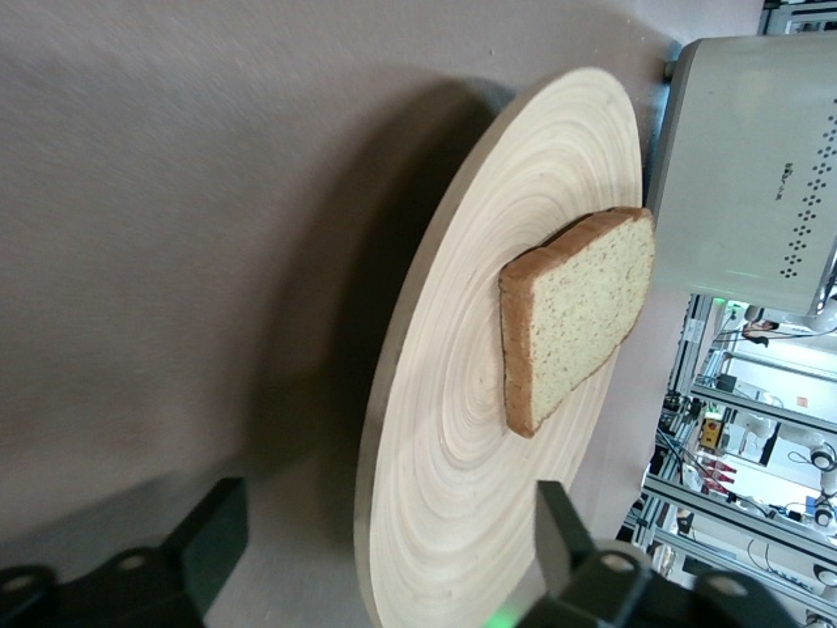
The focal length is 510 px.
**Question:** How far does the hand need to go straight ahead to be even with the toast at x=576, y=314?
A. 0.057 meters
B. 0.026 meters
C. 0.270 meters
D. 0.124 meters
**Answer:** D

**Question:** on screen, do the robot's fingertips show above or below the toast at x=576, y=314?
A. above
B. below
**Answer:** B

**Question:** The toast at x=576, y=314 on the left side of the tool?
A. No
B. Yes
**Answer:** A

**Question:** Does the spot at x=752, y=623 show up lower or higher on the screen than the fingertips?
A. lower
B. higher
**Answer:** A

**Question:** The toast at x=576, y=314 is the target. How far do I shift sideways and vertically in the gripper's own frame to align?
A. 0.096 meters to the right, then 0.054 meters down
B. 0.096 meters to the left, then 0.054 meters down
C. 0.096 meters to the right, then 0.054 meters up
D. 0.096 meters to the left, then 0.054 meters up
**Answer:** C

